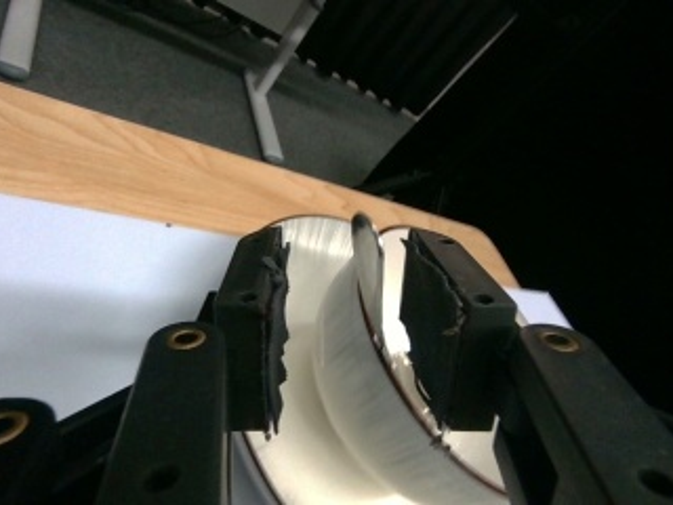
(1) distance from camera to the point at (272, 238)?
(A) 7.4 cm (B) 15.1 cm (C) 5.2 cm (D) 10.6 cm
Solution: (D)
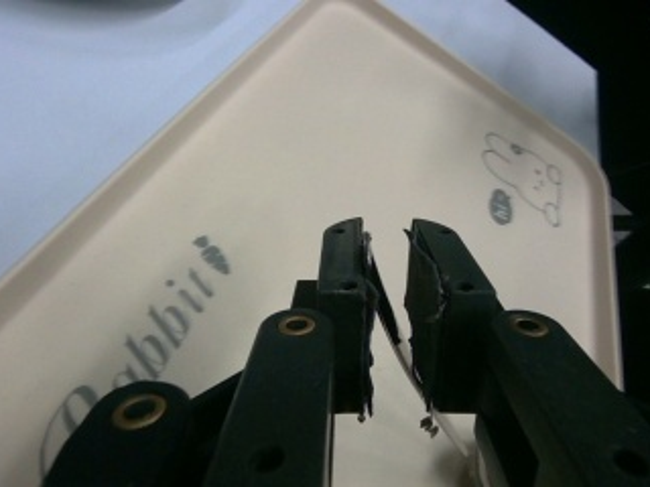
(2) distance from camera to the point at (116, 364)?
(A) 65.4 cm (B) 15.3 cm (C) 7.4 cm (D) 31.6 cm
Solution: (B)
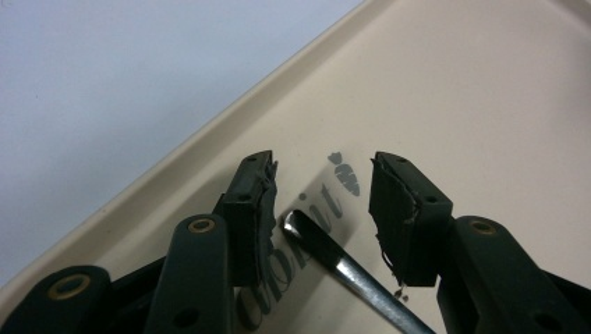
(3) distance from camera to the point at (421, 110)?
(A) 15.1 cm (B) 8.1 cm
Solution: (A)
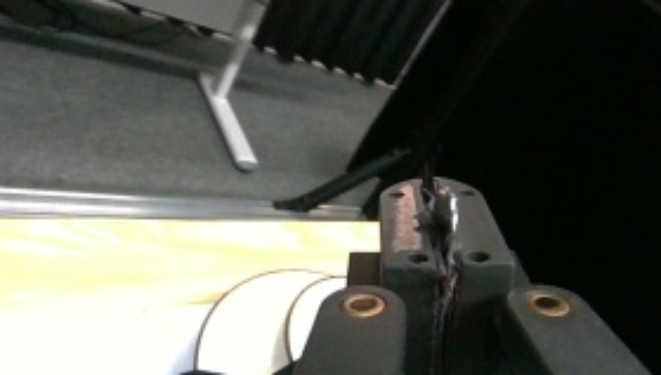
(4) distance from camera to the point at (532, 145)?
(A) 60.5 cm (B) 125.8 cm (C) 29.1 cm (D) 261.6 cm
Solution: (B)
